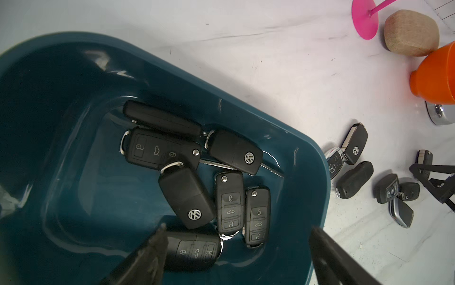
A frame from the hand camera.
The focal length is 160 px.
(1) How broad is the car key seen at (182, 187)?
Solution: 3.4 cm
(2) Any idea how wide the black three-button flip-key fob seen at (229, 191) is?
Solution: 3.1 cm
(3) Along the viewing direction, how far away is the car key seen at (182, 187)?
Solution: 13.9 cm
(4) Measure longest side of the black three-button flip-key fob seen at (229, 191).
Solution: 6.2 cm
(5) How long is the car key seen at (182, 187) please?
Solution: 6.4 cm
